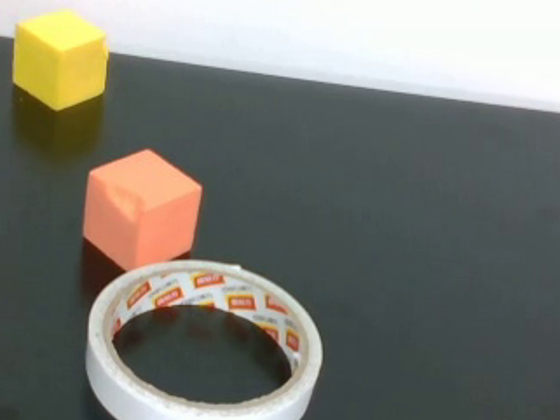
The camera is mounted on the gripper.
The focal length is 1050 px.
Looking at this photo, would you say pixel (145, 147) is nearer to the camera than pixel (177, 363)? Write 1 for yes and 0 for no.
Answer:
0
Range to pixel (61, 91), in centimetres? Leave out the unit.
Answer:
55.1
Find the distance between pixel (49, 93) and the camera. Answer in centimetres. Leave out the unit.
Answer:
55.4
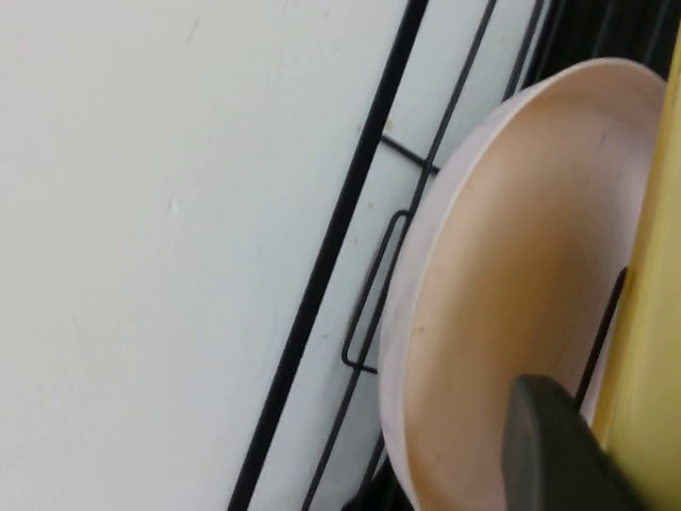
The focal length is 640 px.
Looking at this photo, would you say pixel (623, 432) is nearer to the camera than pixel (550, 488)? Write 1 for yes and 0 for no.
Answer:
0
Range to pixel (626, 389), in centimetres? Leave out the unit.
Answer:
10.8
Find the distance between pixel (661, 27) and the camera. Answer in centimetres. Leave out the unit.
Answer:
37.5
